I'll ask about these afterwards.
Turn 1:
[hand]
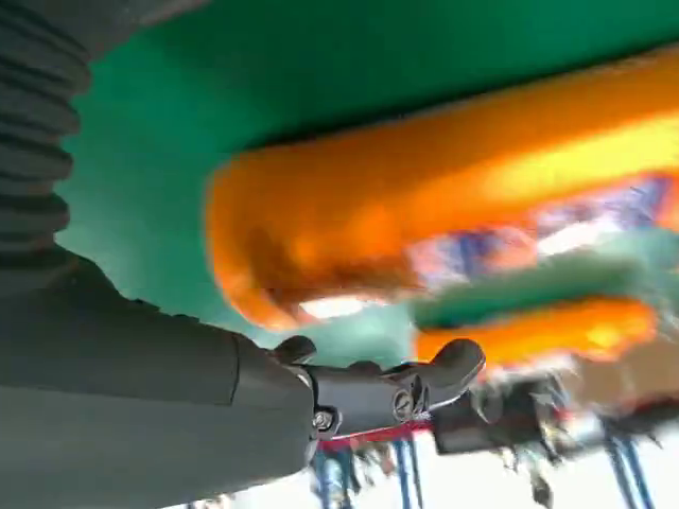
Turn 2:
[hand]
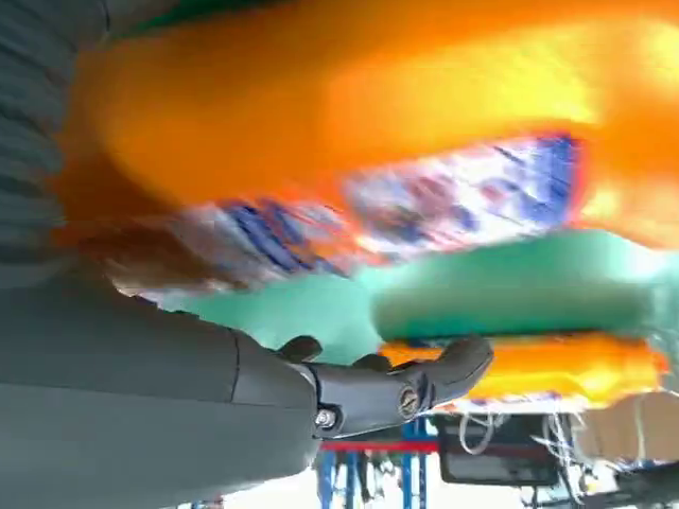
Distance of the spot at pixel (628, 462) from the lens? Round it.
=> 61 cm.
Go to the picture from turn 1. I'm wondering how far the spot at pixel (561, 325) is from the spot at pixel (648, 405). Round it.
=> 38 cm
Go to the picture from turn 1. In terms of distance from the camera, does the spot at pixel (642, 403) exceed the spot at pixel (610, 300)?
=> Yes.
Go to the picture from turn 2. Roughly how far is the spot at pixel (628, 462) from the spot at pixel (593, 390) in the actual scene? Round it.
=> Around 33 cm.
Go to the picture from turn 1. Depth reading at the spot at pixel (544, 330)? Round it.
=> 49 cm, roughly.
